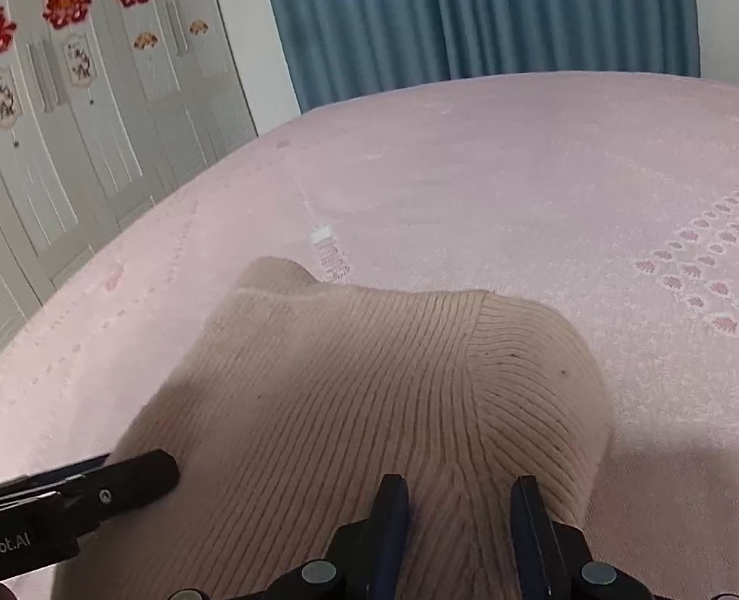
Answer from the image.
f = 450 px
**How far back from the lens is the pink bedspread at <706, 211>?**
Roughly 304 mm from the viewpoint.

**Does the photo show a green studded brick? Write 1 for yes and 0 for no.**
0

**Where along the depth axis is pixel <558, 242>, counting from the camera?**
Maybe 314 mm.

